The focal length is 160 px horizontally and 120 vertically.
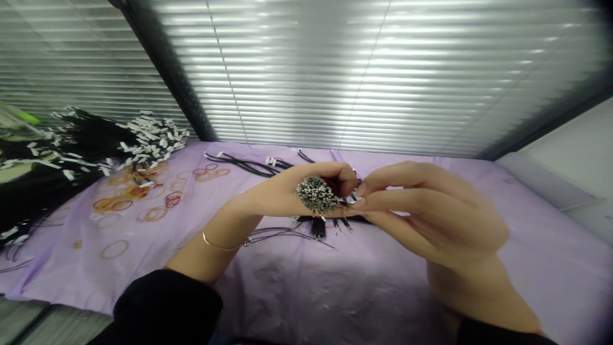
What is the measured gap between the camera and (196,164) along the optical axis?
1.618ft

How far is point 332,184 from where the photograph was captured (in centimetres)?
15.1

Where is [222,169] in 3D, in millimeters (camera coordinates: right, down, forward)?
(-268, -10, 487)

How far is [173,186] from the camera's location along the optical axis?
416 mm

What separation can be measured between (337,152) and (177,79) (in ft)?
1.85

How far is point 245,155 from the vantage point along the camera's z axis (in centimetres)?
52.9

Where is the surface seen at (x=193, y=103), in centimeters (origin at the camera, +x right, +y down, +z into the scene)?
(-38.2, -30.7, 51.8)

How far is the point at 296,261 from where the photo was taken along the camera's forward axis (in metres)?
0.29

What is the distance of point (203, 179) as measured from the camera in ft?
1.46

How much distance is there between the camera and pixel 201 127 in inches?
22.99

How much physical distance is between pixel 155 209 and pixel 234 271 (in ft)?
0.91

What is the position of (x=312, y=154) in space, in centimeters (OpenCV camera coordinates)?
(1.7, -8.5, 57.8)

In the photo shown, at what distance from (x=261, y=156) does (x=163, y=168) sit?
31.2 centimetres

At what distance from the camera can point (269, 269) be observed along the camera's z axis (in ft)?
0.89

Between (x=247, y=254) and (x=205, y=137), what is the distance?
0.58 meters

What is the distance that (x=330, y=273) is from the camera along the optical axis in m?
0.28

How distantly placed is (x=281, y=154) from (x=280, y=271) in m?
0.43
